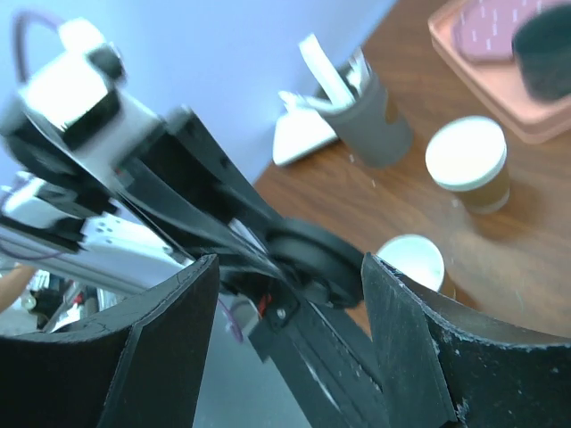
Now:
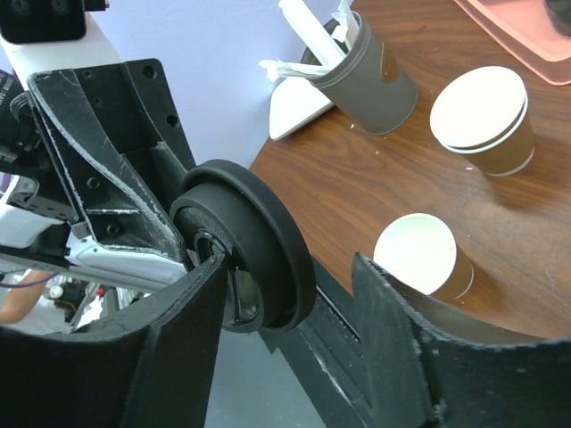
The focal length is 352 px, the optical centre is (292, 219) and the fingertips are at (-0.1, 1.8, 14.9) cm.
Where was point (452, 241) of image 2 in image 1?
[441, 262]
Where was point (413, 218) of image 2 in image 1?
[408, 241]
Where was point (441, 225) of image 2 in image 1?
[432, 248]
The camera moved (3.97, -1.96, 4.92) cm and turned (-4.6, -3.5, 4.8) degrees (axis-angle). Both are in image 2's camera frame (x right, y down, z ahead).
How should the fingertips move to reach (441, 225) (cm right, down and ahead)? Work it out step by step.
Match in image 1: (432, 248)
Lens distortion: small
Without the rotation = (432, 248) rotated by (4.6, 3.5, -4.8) degrees = (458, 207)
Disparity in y = 207 - 225 = -18 px
Pixels from centre = 207 - 219 = -12 px
Depth = (focal length · move down - pixels from centre · move ahead) / disparity = (352 · (-1.96) - (-12) · 4.92) / (-18) = (-689.92 - (-59.04)) / (-18) = -630.88 / (-18) = 35.0 cm
Right of the camera = (x - centre x) · depth / focal length = (441 - 292) · 35.0 / 352 = 14.8 cm
Down from the camera = (y - centre y) · depth / focal length = (225 - 219) · 35.0 / 352 = 0.6 cm
From the fingertips = (right, down, depth) - fingertips = (14.8, 0.6, 35.0) - (-0.1, 1.8, 14.9) = (14.9, -1.2, 20.1) cm
Between the fingers? no
